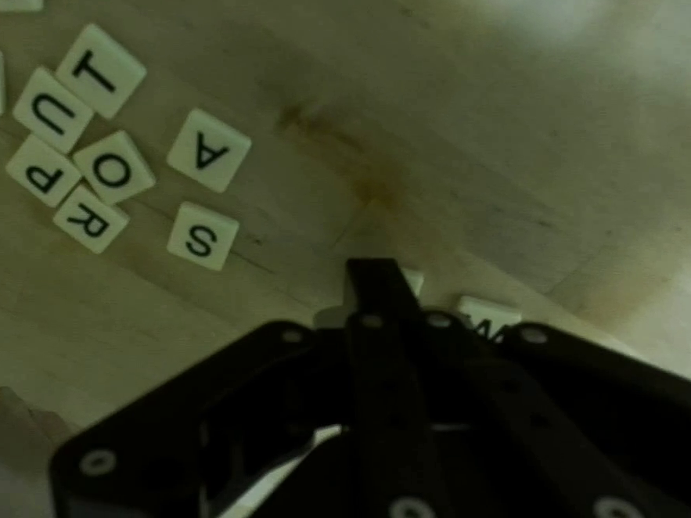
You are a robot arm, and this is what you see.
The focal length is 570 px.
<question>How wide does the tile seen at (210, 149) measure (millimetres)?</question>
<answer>~19 millimetres.</answer>
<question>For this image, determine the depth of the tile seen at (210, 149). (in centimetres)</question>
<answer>~16.1 centimetres.</answer>
